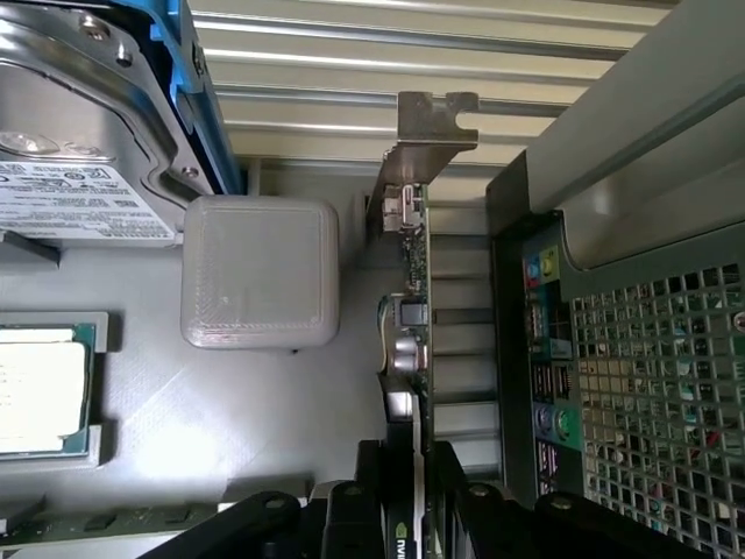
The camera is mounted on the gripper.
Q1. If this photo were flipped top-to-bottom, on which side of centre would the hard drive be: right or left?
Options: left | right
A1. left

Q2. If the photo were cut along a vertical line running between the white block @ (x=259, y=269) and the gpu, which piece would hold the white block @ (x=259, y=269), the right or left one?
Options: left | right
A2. left

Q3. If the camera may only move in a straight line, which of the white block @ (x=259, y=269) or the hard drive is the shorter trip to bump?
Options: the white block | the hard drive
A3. the white block

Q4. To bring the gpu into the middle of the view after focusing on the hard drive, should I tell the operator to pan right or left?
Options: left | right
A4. right

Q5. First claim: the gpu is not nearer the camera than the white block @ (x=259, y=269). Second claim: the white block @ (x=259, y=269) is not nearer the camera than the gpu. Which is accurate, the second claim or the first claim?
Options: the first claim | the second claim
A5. the first claim

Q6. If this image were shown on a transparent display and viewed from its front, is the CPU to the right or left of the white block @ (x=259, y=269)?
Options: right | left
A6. left

